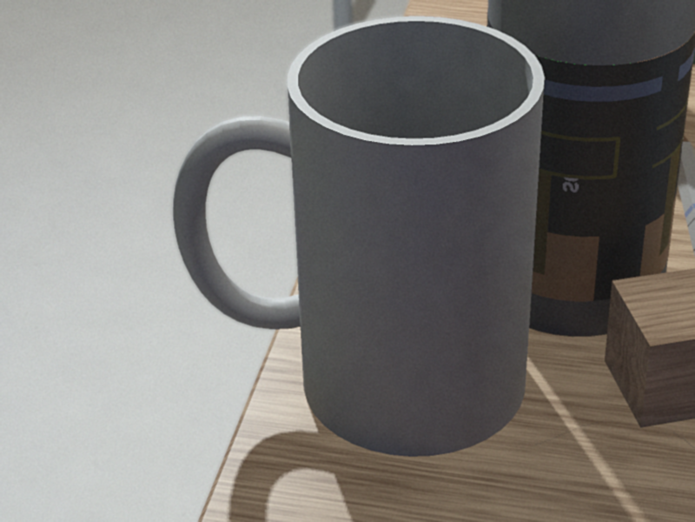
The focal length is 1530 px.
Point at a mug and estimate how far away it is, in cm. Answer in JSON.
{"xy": [396, 228], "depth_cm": 41.2}
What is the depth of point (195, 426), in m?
1.58
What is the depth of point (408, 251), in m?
0.42
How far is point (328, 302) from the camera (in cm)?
44.0
